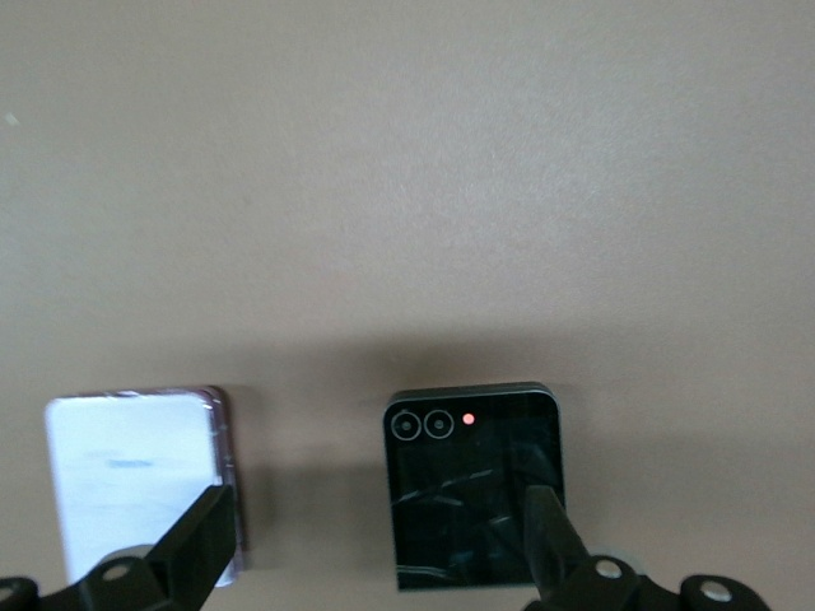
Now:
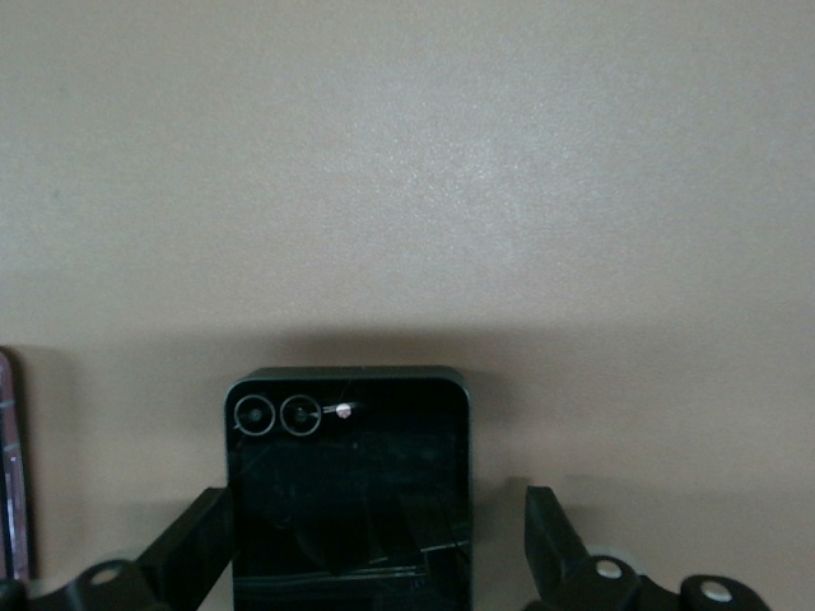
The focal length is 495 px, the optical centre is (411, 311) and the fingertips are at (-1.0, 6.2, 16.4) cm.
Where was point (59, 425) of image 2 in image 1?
[255, 441]
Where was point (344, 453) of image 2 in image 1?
[471, 449]
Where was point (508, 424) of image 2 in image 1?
[576, 406]
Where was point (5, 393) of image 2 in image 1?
[221, 420]
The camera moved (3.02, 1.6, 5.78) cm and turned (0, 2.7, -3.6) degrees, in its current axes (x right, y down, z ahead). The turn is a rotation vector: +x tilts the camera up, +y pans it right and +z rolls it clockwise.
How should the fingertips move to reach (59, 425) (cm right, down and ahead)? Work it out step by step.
Match in image 1: (255, 441)
Lens distortion: small
With the camera's turn undone = (255, 441) rotated by (0, -2.7, 3.6) degrees = (221, 432)
Parallax in x = 221 - 59 = 162 px
Pixels from centre = 221 - 411 = -190 px
Depth = (focal length · move right - pixels from centre · move ahead) / parallax = (495 · 3.02 - (-190) · 5.78) / 162 = (1494.9 - (-1098.2)) / 162 = 2593.1 / 162 = 16.0 cm
Right of the camera ≈ -11.5 cm
Down from the camera ≈ 3.8 cm
From the fingertips = (right, down, depth) - fingertips = (-11.5, 3.8, 16.0) - (-1.0, 6.2, 16.4) = (-10.5, -2.4, -0.4) cm
If I closed now, would that point be between the fingertips? no
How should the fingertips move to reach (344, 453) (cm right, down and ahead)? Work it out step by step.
Match in image 1: (471, 449)
Lens distortion: small
With the camera's turn undone = (471, 449) rotated by (0, -2.7, 3.6) degrees = (439, 451)
Parallax in x = 439 - 344 = 95 px
Pixels from centre = 439 - 411 = 28 px
Depth = (focal length · move right - pixels from centre · move ahead) / parallax = (495 · 3.02 - 28 · 5.78) / 95 = (1494.9 - 161.84) / 95 = 1333.06 / 95 = 14.0 cm
Right of the camera = (x - centre x) · depth / focal length = (344 - 411) · 14.0 / 495 = -1.9 cm
Down from the camera = (y - centre y) · depth / focal length = (453 - 311) · 14.0 / 495 = 4.0 cm
From the fingertips = (right, down, depth) - fingertips = (-1.9, 4.0, 14.0) - (-1.0, 6.2, 16.4) = (-0.9, -2.2, -2.4) cm
If I closed now, would that point be between the fingertips? no
